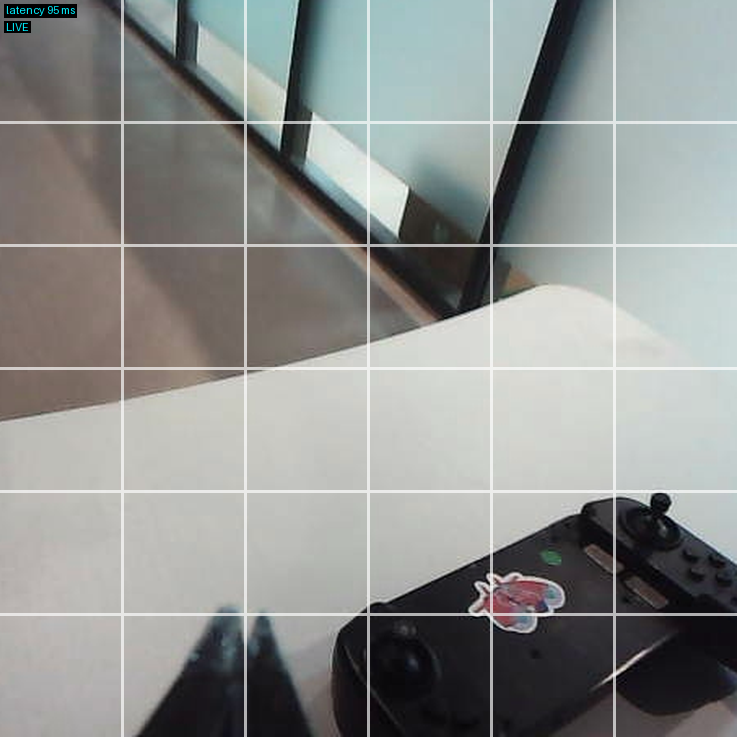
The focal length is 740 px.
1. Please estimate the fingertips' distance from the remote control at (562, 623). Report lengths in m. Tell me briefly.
approx 0.29 metres
